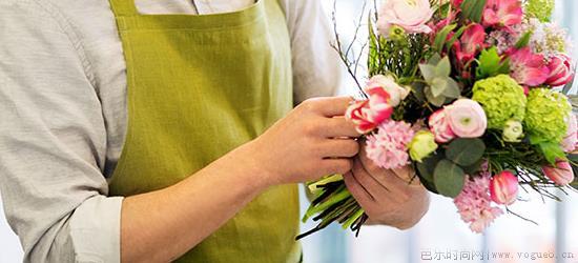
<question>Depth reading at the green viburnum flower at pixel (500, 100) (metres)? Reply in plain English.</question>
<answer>Estimated at 1.56 m.</answer>
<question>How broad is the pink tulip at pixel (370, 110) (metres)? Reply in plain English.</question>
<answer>Just about 0.04 m.</answer>
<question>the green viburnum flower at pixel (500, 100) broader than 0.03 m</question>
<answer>yes</answer>
